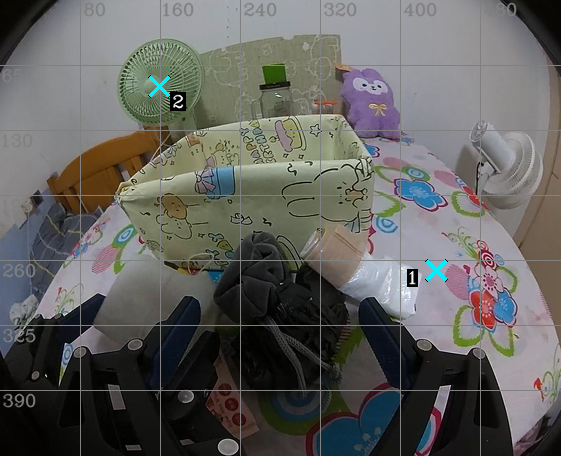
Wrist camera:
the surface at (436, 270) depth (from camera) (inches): 6.1
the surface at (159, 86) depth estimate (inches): 12.8
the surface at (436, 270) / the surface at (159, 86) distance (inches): 21.1
